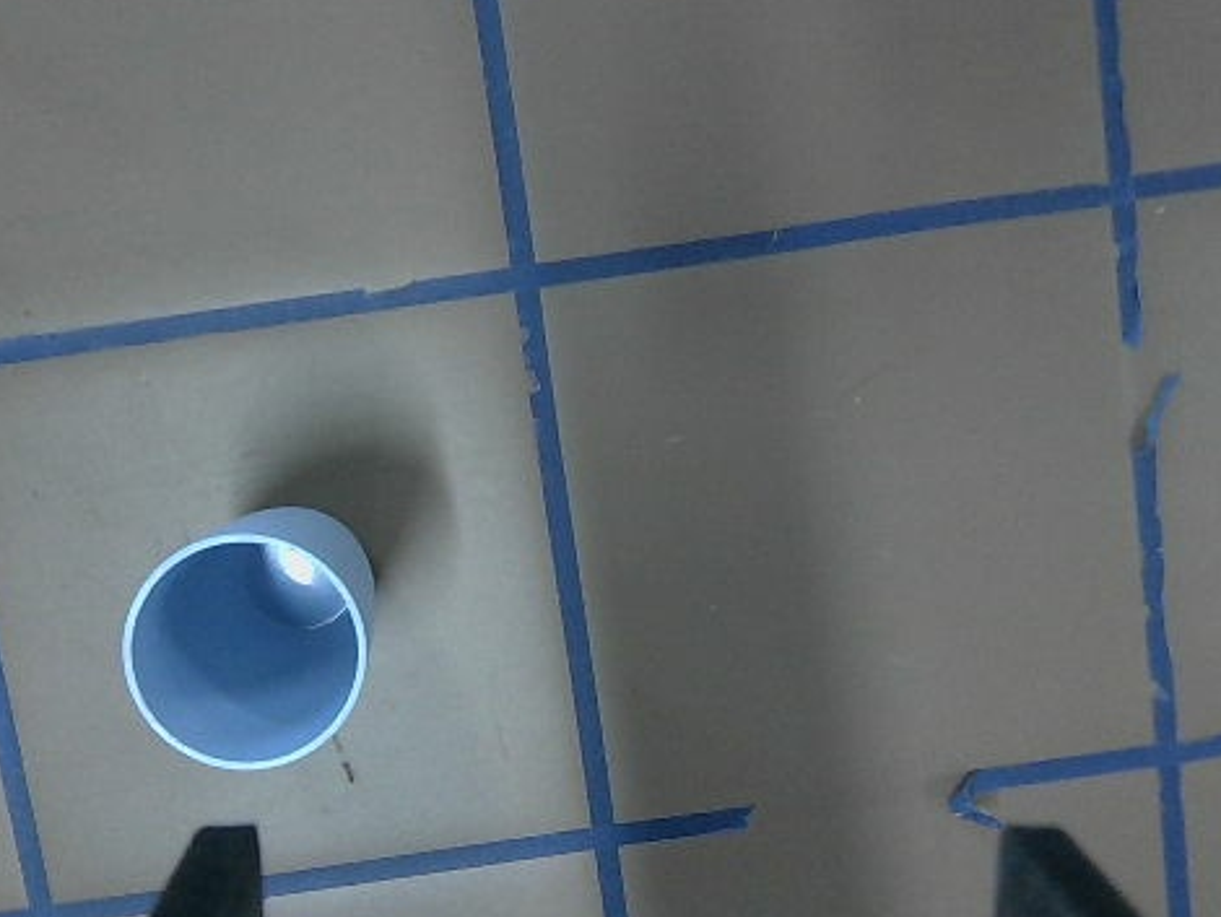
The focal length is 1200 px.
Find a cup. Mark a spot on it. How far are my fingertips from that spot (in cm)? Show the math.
Where the fingertips would meet: pixel (619, 855), depth ≈ 16.0 cm
Cup: pixel (245, 640), depth ≈ 48.3 cm
Ahead = object depth − fingertip depth = 48.3 − 16.0 = 32.3 cm
Right of the fingertips ≈ -12.5 cm
Down from the fingertips ≈ 3.0 cm
Straight-line distance = √(ahead² + right² + down²) = √(32.3² + (-12.5)² + 3.0²) = 34.8 cm
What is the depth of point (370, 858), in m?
0.515
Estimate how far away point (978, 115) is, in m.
0.474
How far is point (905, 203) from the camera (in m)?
0.478
